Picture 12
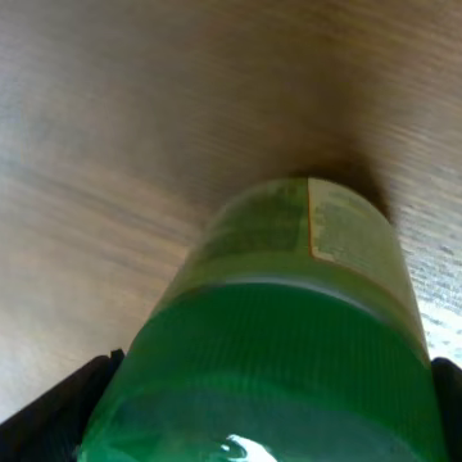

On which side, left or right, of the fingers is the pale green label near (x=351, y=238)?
right
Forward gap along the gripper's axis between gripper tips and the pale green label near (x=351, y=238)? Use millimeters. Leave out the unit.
17
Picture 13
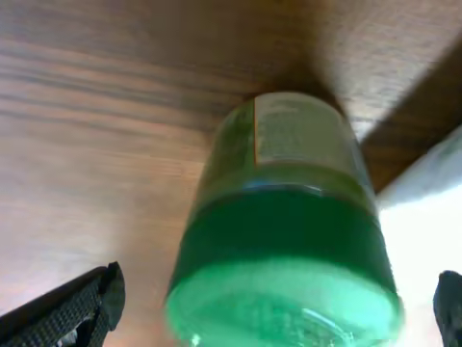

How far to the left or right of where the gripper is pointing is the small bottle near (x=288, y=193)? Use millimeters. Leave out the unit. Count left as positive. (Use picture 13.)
-5
